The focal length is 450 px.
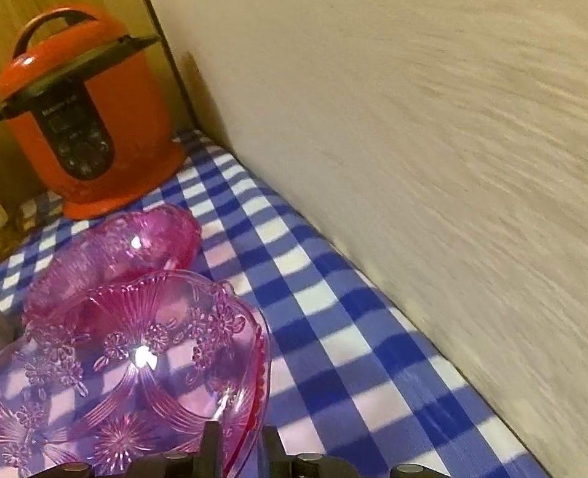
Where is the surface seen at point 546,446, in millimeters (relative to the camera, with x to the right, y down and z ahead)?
(136, 100, 197)

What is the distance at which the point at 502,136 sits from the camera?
0.539 ft

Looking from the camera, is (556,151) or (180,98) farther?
(180,98)

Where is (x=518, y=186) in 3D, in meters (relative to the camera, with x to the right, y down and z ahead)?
(0.089, -0.024, 0.167)

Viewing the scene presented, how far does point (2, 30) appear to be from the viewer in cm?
59.1

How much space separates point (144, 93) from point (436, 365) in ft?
1.615

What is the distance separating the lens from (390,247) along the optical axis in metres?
0.309

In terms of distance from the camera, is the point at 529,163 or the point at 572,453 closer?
the point at 529,163

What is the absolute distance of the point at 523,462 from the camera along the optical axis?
0.662 ft

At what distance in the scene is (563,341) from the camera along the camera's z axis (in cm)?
16.9

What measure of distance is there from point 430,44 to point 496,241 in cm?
9.0

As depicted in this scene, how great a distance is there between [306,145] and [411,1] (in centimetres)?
20.7

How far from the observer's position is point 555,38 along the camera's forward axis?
11.8 centimetres

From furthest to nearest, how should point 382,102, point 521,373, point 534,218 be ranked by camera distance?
1. point 382,102
2. point 521,373
3. point 534,218

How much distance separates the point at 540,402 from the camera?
19.5 cm

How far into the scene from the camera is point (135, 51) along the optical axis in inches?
21.45

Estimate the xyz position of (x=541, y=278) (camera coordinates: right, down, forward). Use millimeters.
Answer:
(104, 12, 172)

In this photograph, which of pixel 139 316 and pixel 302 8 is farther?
pixel 302 8

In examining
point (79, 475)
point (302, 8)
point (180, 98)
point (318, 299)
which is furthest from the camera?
point (180, 98)

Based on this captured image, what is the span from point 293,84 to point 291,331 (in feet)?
0.608

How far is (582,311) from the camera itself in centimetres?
15.3

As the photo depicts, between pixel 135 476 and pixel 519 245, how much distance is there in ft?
0.555

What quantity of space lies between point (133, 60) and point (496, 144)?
1.672 feet
